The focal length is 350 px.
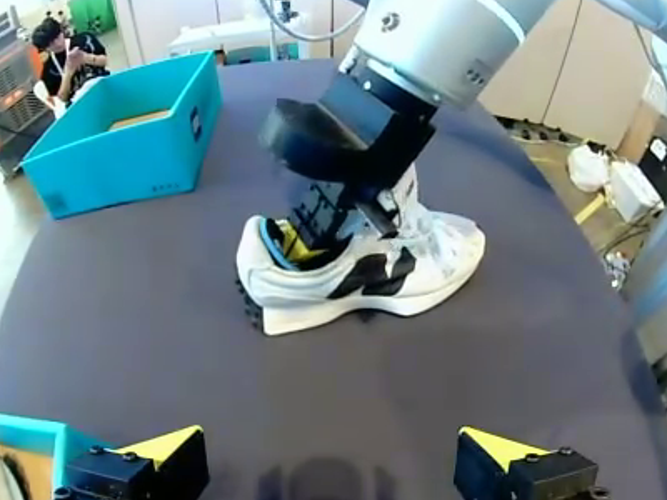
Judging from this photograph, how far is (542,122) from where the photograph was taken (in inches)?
90.35

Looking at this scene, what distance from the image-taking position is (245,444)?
0.287 m

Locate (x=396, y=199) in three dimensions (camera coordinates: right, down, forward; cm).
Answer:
(5.1, -4.2, 28.5)

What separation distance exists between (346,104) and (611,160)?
117.58 inches

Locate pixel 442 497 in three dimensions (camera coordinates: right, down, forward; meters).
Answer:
(0.102, 0.222, 0.253)

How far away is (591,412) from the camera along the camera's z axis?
0.298 metres

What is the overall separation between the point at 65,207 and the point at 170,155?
0.794ft

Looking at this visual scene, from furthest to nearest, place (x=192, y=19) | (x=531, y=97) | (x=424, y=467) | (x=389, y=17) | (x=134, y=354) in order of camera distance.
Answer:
(x=531, y=97), (x=192, y=19), (x=134, y=354), (x=424, y=467), (x=389, y=17)

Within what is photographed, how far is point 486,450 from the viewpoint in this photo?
3.09 inches

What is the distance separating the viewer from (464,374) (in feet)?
1.110

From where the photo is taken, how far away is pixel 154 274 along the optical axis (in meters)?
0.423

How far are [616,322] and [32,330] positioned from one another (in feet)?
2.749

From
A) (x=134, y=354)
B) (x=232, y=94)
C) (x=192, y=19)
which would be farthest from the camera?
(x=192, y=19)

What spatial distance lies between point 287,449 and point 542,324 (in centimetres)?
33.4

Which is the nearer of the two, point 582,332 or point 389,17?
point 389,17

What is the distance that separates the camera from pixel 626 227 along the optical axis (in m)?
1.739

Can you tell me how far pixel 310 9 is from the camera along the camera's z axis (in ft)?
6.231

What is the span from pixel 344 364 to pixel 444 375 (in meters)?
0.106

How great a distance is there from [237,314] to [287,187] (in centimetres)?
23.2

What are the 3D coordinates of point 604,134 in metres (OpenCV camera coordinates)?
(2.244, -1.075, 2.207)

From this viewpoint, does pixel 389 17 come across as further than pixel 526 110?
No

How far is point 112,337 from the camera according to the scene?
358 millimetres

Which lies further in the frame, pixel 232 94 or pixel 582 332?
pixel 232 94
